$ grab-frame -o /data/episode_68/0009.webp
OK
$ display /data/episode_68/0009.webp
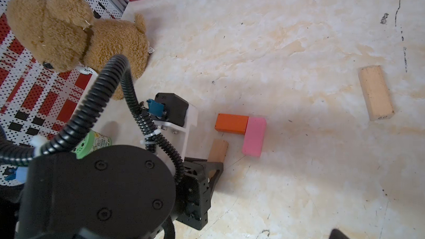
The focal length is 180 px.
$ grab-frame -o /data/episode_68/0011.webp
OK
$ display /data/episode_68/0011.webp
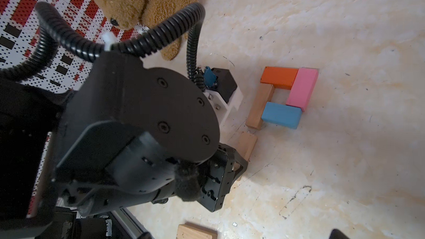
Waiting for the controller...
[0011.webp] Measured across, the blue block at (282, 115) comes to 3 centimeters.
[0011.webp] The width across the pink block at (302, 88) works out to 3 centimeters.
